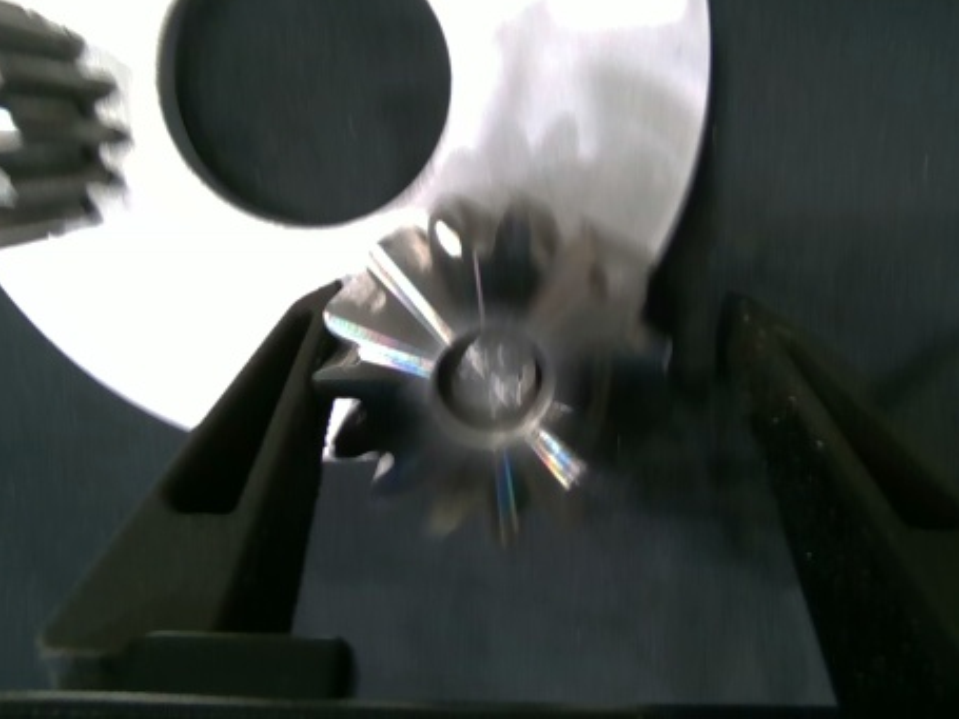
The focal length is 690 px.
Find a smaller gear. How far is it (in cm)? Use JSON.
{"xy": [485, 321], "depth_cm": 9.9}
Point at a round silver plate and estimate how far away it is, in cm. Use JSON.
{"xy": [157, 294], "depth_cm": 12.5}
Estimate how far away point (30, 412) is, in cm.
14.3
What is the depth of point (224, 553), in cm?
7.2
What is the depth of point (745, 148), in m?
0.13
